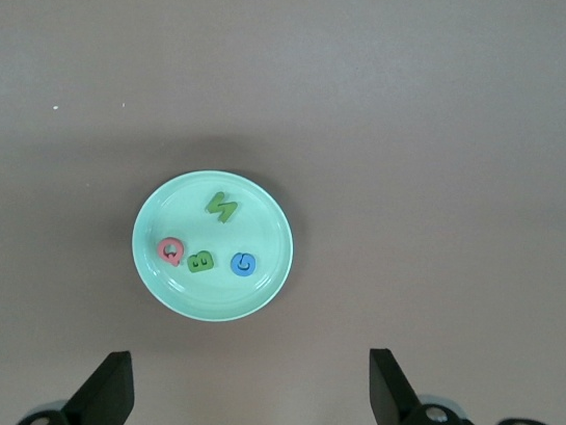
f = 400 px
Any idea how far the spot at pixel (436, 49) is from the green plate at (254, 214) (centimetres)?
I'd say 28.8 cm.
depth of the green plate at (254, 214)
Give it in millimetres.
506 mm or so.
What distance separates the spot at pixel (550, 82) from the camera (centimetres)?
Close to 47.1 cm.
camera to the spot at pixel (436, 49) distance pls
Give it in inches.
Its depth is about 18.1 in.
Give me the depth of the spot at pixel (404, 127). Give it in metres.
It's about 0.483 m away.
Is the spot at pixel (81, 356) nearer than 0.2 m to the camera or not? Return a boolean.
False
